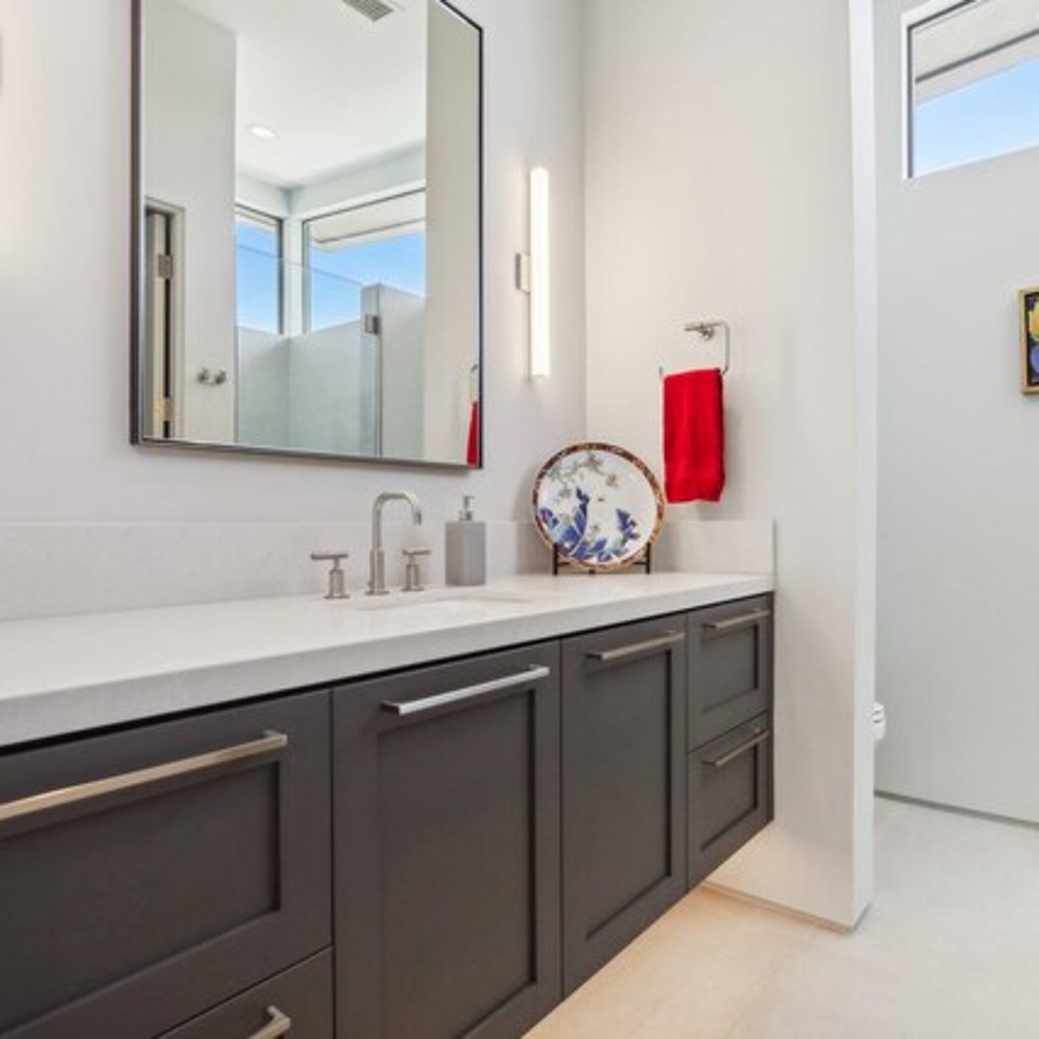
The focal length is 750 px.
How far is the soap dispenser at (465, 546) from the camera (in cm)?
185.2
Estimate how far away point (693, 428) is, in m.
2.137
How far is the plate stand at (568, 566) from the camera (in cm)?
218.9
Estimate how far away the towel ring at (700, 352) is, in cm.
217.4
